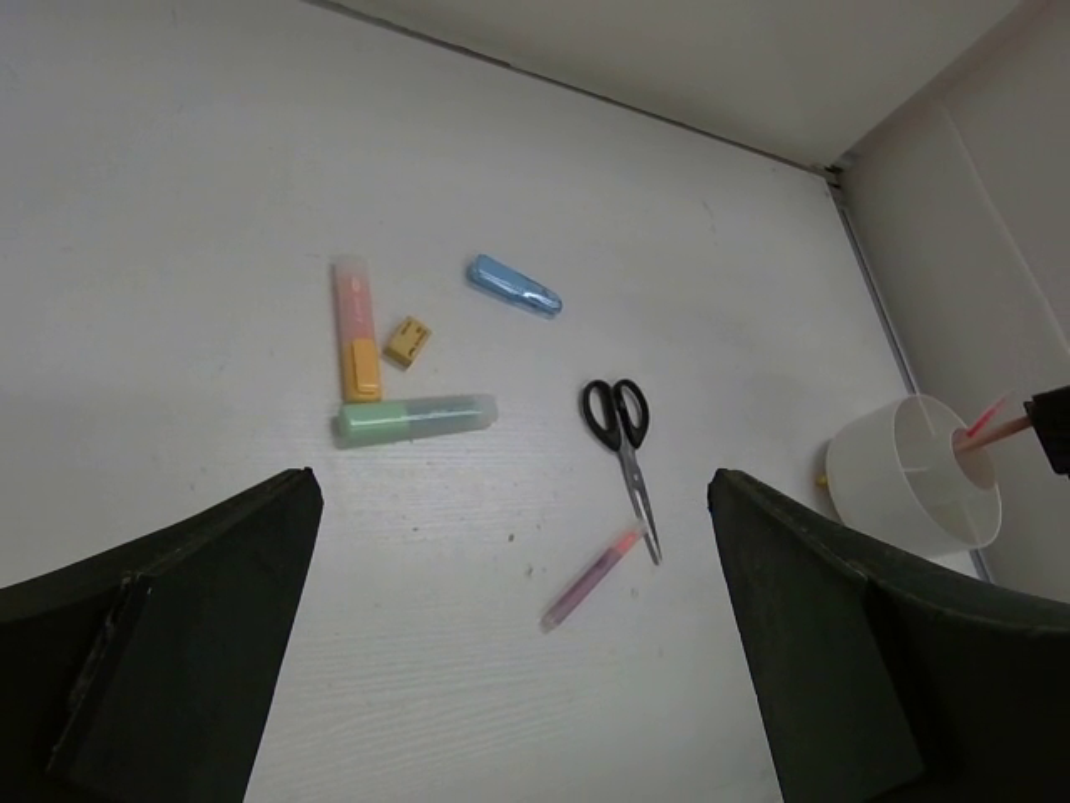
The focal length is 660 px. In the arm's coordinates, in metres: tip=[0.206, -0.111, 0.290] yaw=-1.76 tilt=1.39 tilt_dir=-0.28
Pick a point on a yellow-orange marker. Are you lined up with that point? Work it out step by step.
Yellow-orange marker: pixel (361, 385)
Going straight down, the gripper lands at: (307, 644)
Error right in the picture ≈ 0.008 m
Error up in the picture ≈ 0.164 m
Picture right, in the arm's axes = (cos(yaw), sin(yaw)) = (cos(-1.76), sin(-1.76)) = (-0.188, -0.982)
Picture up, in the arm's axes = (-sin(yaw), cos(yaw)) = (0.982, -0.188)
Move = error right · picture right + error up · picture up = 0.008 · (-0.188, -0.982) + 0.164 · (0.982, -0.188) = (0.160, -0.039) m
Goal = tip + move = (0.206, -0.111) + (0.160, -0.039) = (0.366, -0.150) m
Distance to move = √(0.160² + (-0.039)²) = 0.165 m
Lined up (within 0.02 m)? 0.165 ≥ 0.02, so no
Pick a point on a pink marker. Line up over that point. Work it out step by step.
Pink marker: pixel (577, 593)
Going straight down, the gripper lands at: (307, 644)
Error right in the picture ≈ 0.181 m
Error up in the picture ≈ 0.046 m
Picture right, in the arm's axes = (cos(yaw), sin(yaw)) = (cos(-1.76), sin(-1.76)) = (-0.188, -0.982)
Picture up, in the arm's axes = (-sin(yaw), cos(yaw)) = (0.982, -0.188)
Move = error right · picture right + error up · picture up = 0.181 · (-0.188, -0.982) + 0.046 · (0.982, -0.188) = (0.011, -0.186) m
Goal = tip + move = (0.206, -0.111) + (0.011, -0.186) = (0.217, -0.297) m
Distance to move = √(0.011² + (-0.186)²) = 0.186 m
Lined up before the move (within 0.02 m)? 0.186 ≥ 0.02, so no
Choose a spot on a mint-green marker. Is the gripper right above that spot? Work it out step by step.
Mint-green marker: pixel (385, 422)
Going straight down, the gripper lands at: (307, 644)
Error right in the picture ≈ 0.027 m
Error up in the picture ≈ 0.142 m
Picture right, in the arm's axes = (cos(yaw), sin(yaw)) = (cos(-1.76), sin(-1.76)) = (-0.188, -0.982)
Picture up, in the arm's axes = (-sin(yaw), cos(yaw)) = (0.982, -0.188)
Move = error right · picture right + error up · picture up = 0.027 · (-0.188, -0.982) + 0.142 · (0.982, -0.188) = (0.134, -0.053) m
Goal = tip + move = (0.206, -0.111) + (0.134, -0.053) = (0.340, -0.164) m
Distance to move = √(0.134² + (-0.053)²) = 0.144 m
Lined up (within 0.02 m)? 0.144 ≥ 0.02, so no
